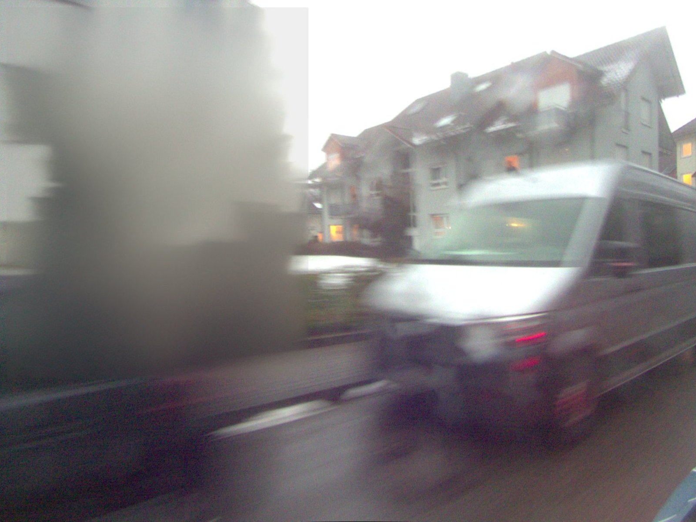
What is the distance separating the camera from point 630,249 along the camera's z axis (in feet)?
11.8

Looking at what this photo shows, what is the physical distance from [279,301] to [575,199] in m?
4.09

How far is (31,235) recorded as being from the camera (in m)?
8.43

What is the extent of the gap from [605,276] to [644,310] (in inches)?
37.9

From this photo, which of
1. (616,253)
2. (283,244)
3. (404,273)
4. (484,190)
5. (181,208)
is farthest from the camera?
(283,244)

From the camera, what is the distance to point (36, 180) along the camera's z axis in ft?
27.5

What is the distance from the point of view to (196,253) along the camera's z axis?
33.2 feet

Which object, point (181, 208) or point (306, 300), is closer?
point (306, 300)

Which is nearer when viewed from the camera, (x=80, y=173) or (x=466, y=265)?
(x=466, y=265)

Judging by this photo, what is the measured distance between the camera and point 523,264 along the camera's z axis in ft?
11.9

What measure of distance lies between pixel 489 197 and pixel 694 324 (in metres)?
3.33

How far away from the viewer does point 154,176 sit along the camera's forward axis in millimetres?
9571

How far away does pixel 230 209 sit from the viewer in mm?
10543

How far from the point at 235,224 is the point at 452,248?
7.06m

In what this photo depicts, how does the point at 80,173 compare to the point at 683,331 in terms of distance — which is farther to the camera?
the point at 80,173

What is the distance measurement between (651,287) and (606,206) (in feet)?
4.00

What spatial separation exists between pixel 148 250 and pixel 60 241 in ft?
5.17

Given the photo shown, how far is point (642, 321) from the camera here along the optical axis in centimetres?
426

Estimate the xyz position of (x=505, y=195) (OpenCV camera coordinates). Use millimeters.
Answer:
(1744, -698, 4709)

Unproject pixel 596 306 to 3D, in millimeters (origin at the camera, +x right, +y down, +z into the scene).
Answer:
(2156, 383, 3693)

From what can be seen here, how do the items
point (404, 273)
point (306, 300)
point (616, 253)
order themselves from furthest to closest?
point (306, 300) > point (404, 273) > point (616, 253)

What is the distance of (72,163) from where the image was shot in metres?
8.68

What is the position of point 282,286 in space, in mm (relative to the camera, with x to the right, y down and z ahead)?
(-1038, 395, 6857)
